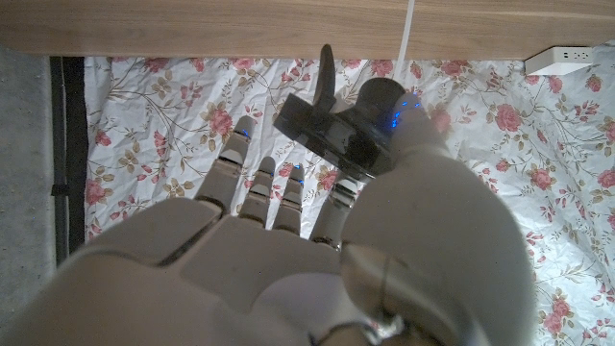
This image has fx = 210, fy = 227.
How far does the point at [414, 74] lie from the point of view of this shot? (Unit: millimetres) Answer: 595 millimetres
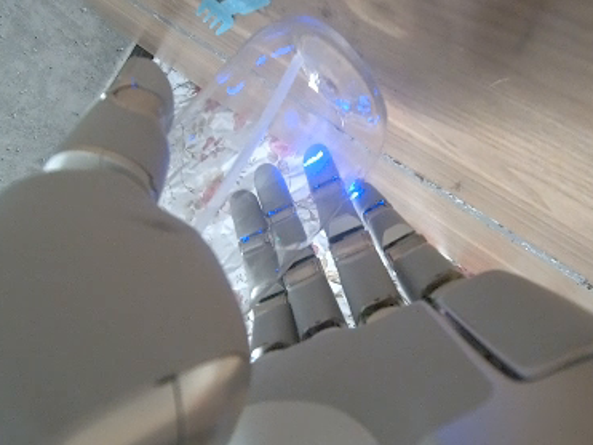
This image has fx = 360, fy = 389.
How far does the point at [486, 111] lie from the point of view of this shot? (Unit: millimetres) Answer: 159 millimetres
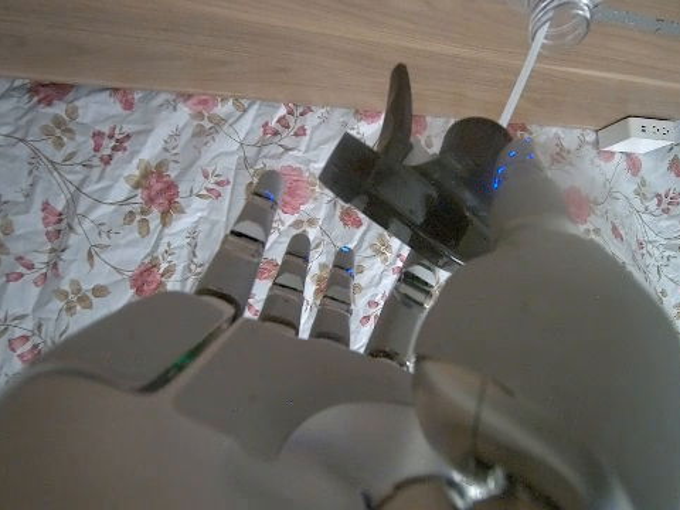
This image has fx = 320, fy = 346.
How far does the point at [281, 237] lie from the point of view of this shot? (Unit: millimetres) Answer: 546 millimetres
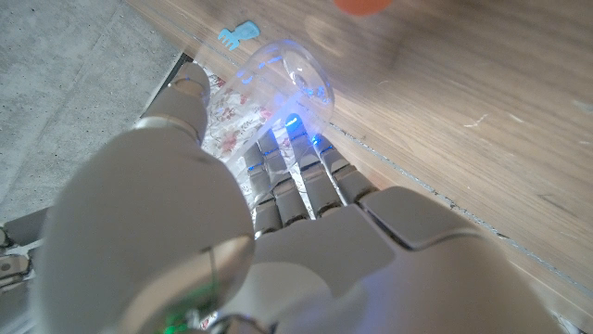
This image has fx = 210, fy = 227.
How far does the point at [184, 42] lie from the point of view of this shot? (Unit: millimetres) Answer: 517 millimetres
